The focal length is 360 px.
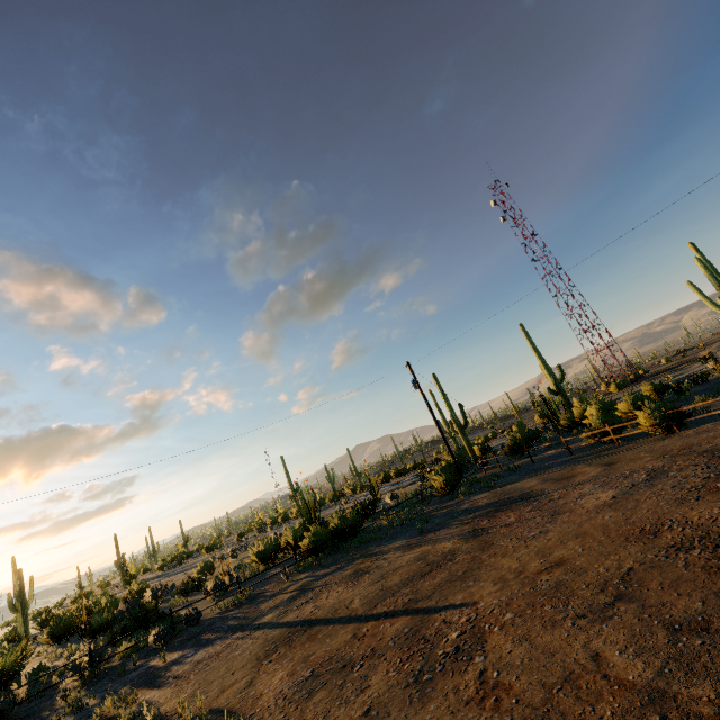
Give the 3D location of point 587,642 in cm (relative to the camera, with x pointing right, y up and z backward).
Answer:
(285, -353, -450)

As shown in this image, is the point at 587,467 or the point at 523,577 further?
the point at 587,467

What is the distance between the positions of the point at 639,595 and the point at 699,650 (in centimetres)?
140

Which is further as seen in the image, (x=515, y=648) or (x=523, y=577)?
(x=523, y=577)

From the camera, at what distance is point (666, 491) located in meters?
8.15

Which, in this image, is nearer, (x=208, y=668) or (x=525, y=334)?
(x=208, y=668)

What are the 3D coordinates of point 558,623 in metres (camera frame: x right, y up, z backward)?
(2.81, -3.74, -5.10)

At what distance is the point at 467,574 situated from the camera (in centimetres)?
847

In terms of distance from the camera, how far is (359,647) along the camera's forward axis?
7.08 meters

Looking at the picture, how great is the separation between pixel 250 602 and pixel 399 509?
33.2ft

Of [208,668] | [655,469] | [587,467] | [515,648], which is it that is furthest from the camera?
[587,467]

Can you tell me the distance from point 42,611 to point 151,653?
3210 inches

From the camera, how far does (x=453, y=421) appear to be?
108 ft

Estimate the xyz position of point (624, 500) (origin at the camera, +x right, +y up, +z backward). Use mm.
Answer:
(6382, -3374, -8672)

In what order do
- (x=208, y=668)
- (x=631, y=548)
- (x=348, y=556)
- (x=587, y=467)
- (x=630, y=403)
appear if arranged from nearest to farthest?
(x=631, y=548) < (x=208, y=668) < (x=587, y=467) < (x=348, y=556) < (x=630, y=403)

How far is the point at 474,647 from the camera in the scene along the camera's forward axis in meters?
5.50

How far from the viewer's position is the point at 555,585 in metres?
6.16

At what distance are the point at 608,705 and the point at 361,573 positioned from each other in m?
9.89

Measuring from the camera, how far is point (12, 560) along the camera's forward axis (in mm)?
38406

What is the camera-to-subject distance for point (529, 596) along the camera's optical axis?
6.12 m

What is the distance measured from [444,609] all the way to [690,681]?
436cm

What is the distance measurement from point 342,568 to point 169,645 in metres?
6.88

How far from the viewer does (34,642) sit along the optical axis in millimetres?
33000
